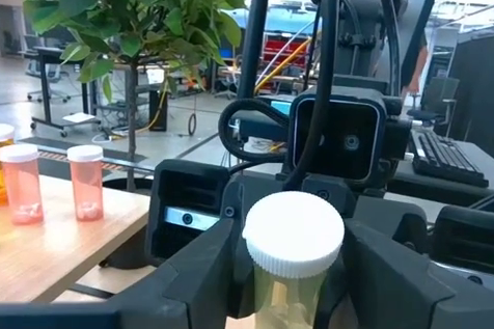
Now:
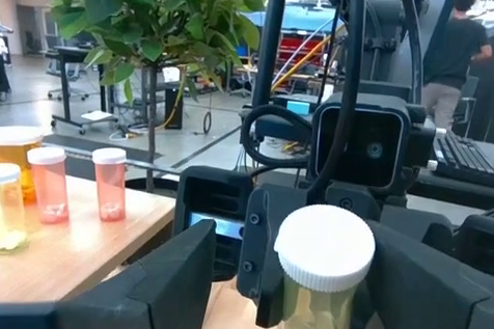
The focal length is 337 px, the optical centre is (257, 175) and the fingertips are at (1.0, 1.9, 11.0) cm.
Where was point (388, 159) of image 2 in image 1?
[365, 151]
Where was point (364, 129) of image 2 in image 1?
[341, 121]
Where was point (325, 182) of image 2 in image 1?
[302, 174]
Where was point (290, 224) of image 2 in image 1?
[259, 209]
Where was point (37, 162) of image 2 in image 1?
[8, 160]
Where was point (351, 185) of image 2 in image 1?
[328, 177]
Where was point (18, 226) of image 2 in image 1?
out of view
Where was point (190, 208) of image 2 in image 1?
[165, 202]
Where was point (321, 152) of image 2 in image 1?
[298, 143]
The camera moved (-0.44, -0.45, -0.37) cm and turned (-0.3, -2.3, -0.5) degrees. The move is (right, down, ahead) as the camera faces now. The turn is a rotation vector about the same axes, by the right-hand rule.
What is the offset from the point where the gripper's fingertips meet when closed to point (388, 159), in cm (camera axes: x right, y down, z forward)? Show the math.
Match in image 1: (365, 151)
Lens distortion: small
With the camera's turn undone = (365, 151) rotated by (0.3, 2.3, 0.5) degrees = (380, 150)
Parallax in y = 150 - 159 = -9 px, too small to triangulate
Estimated depth: about 17.6 cm
Right of the camera = (x - centre x) * depth / focal length = (388 - 257) * 17.6 / 337 = 6.8 cm
Down from the camera = (y - centre y) * depth / focal length = (159 - 175) * 17.6 / 337 = -0.8 cm
Offset = (right, down, depth) - fingertips = (6.8, -0.8, 17.6) - (1.0, 1.9, 11.0) = (5.8, -2.7, 6.6) cm
Would the fingertips close on that exact spot? no
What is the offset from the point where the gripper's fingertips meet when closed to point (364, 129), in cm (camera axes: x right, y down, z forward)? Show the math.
Match in image 1: (341, 121)
Lens distortion: small
With the camera's turn undone = (341, 121) rotated by (0.3, 2.3, 0.5) degrees = (356, 119)
Parallax in y = 119 - 129 = -10 px
Pixels from centre = 119 - 175 = -56 px
Depth = (focal length * move down - pixels from centre * move ahead) / parallax = (337 * (-0.45) - (-56) * (-0.37)) / (-10) = (-151.65 - 20.72) / (-10) = -172.37 / (-10) = 17.2 cm
Right of the camera = (x - centre x) * depth / focal length = (364 - 257) * 17.2 / 337 = 5.5 cm
Down from the camera = (y - centre y) * depth / focal length = (129 - 175) * 17.2 / 337 = -2.3 cm
Offset = (right, down, depth) - fingertips = (5.5, -2.3, 17.2) - (1.0, 1.9, 11.0) = (4.5, -4.2, 6.2) cm
Would the fingertips close on that exact spot? no
